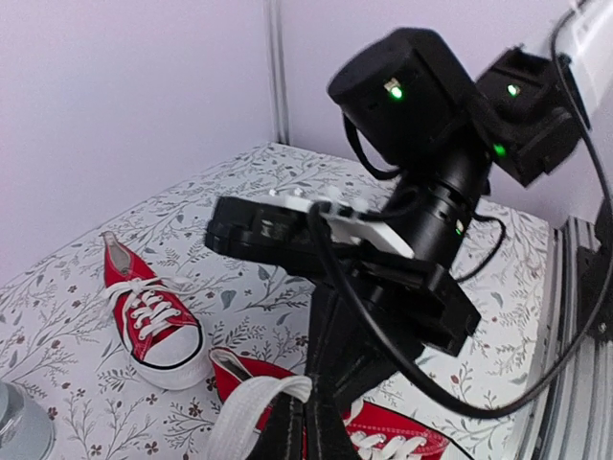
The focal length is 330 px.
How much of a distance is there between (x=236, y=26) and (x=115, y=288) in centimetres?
63.0

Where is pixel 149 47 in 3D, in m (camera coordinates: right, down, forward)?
(-0.296, -0.342, 0.517)

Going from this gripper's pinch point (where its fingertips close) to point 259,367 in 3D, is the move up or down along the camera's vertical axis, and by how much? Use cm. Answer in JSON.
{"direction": "down", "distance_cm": 7.3}

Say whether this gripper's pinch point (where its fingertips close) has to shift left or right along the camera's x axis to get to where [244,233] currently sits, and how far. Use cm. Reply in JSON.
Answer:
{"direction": "left", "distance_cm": 2.3}

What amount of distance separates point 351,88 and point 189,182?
589mm

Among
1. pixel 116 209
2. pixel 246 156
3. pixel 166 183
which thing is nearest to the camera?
pixel 116 209

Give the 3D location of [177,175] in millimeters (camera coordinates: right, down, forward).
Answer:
(-277, -109, 676)

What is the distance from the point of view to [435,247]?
0.565 feet

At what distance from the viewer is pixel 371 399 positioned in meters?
0.276

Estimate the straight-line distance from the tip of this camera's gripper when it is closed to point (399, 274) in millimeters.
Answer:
79

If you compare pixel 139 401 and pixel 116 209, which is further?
pixel 116 209

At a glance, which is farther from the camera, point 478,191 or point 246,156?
point 246,156

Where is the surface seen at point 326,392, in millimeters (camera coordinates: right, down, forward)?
(6, 46, 81)

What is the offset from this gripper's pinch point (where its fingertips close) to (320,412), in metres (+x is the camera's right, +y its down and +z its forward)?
(0.004, -0.005, -0.022)

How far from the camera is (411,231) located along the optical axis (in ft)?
0.575

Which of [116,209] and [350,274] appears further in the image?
[116,209]

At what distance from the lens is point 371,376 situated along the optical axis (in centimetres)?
17.1

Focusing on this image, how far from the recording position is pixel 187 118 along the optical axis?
0.648 metres

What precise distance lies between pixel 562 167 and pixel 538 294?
0.301m

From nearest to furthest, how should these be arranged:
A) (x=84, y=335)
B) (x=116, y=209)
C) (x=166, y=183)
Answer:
(x=84, y=335), (x=116, y=209), (x=166, y=183)

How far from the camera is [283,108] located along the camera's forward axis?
0.834m

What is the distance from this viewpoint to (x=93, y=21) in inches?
16.12

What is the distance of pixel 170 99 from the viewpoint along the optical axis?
59.8 cm

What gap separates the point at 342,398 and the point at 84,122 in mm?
585

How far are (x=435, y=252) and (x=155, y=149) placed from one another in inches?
23.79

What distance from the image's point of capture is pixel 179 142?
0.651 m

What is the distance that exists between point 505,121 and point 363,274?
131 mm
